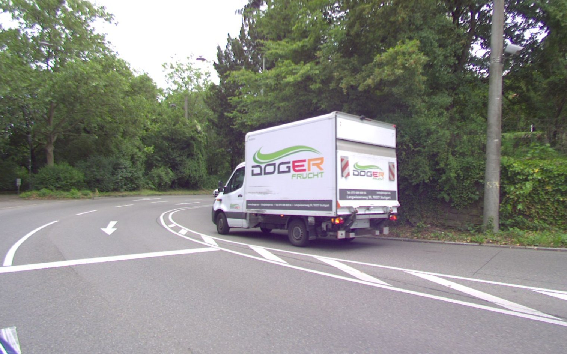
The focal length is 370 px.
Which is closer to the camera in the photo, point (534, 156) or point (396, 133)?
point (396, 133)

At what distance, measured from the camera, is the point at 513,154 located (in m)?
10.9

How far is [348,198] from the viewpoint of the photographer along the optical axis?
25.6 ft

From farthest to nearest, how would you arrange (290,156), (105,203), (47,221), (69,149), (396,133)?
(69,149), (105,203), (47,221), (290,156), (396,133)

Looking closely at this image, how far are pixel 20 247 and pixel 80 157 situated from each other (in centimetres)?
2917

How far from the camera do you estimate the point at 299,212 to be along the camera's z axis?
29.3 ft

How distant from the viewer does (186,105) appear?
46399 millimetres

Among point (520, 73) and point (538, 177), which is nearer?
point (538, 177)

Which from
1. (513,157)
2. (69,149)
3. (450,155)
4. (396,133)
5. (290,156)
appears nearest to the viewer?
(396,133)

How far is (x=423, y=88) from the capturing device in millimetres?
9816

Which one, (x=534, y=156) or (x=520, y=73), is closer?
(x=534, y=156)

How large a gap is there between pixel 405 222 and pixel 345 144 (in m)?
2.44

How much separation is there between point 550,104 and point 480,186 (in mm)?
5680

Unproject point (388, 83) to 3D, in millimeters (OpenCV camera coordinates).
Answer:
(3062, -2620, 10619)

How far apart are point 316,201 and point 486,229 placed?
4858 millimetres

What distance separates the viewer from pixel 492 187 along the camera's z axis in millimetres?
9253

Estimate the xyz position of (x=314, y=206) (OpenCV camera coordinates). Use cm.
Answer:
(72, 66, 855)

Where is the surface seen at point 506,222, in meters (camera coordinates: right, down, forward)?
(5.68, 1.13, 9.30)

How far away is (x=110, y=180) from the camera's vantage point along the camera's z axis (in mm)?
32574

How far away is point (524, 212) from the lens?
940cm

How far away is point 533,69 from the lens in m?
11.6

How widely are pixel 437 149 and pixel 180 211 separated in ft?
67.5

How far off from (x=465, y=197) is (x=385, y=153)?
3566mm
